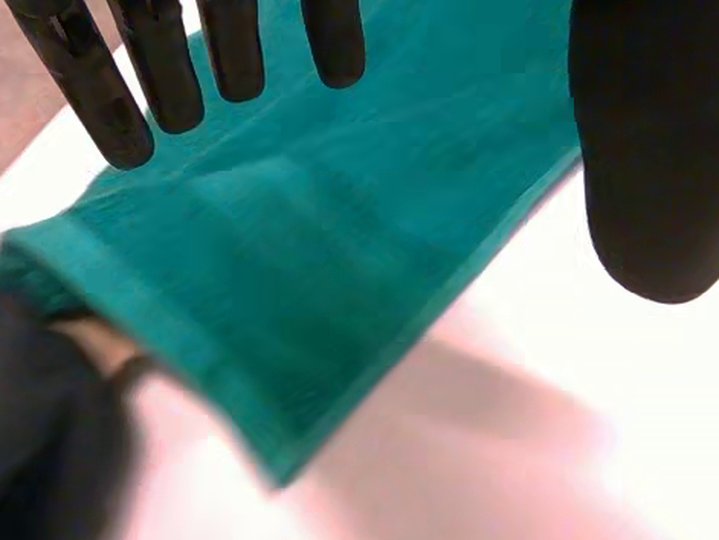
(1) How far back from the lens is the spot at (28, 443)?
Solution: about 21.0 centimeters
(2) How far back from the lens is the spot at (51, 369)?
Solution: about 23.0 centimeters
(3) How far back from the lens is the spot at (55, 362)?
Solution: about 23.3 centimeters
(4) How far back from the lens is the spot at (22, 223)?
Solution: about 49.8 centimeters
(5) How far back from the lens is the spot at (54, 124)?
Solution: about 60.4 centimeters
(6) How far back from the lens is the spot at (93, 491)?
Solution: about 23.3 centimeters
